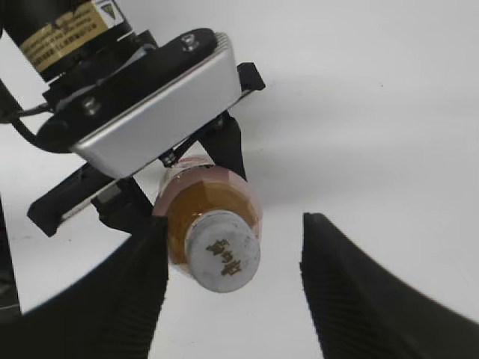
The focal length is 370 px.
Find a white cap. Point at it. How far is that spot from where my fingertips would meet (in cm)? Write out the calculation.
Where the fingertips would meet: pixel (237, 242), depth: about 12.1 cm
White cap: pixel (223, 252), depth: about 12.2 cm
Forward = object depth - fingertip depth = 12.2 - 12.1 = 0.1 cm
Right of the fingertips: about -0.5 cm
Down from the fingertips: about 0.3 cm
Straight-line distance = sqrt(forward^2 + right^2 + down^2) = sqrt(0.1^2 + (-0.5)^2 + 0.3^2) = 0.6 cm
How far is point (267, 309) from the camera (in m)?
0.37
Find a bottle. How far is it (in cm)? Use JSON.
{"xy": [190, 202], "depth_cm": 15.3}
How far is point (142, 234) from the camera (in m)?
0.10
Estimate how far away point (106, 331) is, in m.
0.07
